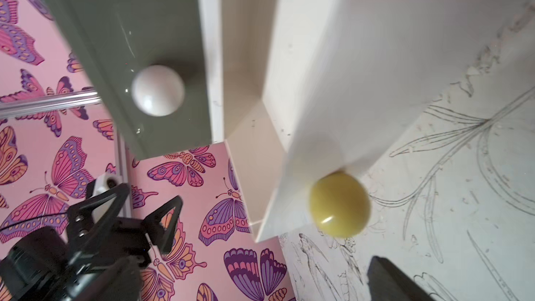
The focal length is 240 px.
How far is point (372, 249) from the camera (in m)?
0.270
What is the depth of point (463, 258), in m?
0.171
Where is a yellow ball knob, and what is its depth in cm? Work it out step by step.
Position in the image: (339, 203)
Edges: (313, 221), (366, 190)
Apparent size = sqrt((366 - 313)^2 + (221 - 190)^2) = 61 px
Real size: about 2.7 cm
Depth = focal length * real size / apparent size = 240 * 2.7 / 61 = 10.6 cm
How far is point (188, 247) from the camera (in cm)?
68.7
